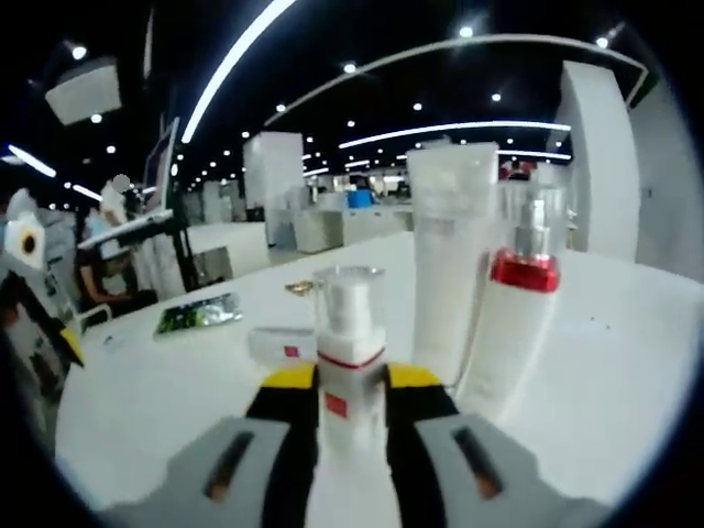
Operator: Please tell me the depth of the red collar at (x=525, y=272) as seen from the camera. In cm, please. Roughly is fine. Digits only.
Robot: 8
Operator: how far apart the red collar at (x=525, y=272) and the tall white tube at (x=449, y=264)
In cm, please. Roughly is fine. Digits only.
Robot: 4
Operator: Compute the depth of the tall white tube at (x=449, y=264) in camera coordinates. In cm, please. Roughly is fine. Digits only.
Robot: 12
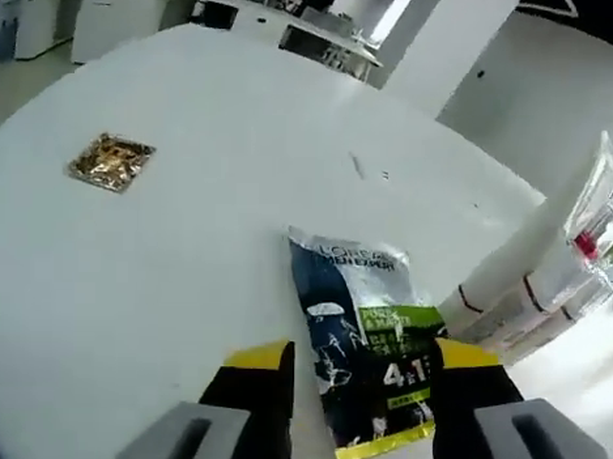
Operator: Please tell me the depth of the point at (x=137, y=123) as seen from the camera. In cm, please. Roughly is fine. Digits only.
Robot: 23
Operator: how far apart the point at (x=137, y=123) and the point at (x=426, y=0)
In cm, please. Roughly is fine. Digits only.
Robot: 276
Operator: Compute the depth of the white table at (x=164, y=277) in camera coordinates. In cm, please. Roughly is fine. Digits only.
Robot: 15
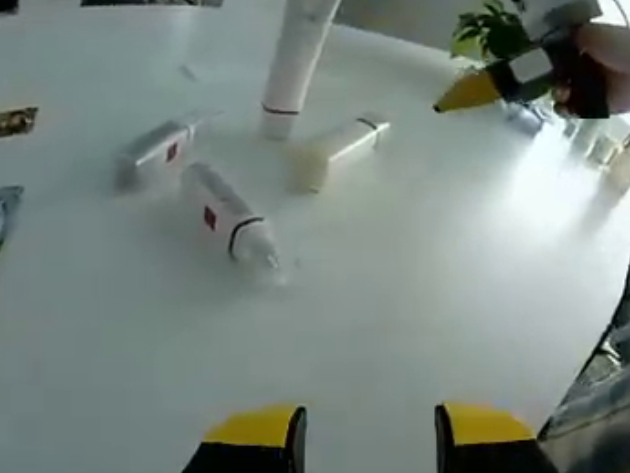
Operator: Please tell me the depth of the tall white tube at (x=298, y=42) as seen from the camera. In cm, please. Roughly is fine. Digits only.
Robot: 35
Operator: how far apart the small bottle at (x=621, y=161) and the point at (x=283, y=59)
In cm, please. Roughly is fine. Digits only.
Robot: 95
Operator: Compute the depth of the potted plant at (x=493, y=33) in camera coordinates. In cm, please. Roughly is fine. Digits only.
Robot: 90
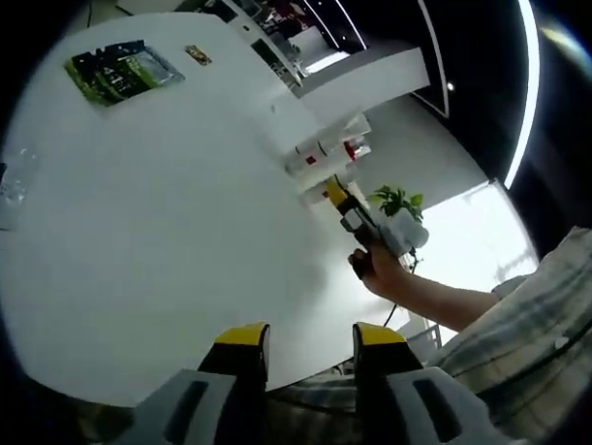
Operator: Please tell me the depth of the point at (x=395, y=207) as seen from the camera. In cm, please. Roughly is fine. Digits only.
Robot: 103
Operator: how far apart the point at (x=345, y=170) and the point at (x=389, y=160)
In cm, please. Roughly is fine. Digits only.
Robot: 276
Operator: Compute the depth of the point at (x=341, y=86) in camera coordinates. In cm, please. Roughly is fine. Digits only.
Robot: 224
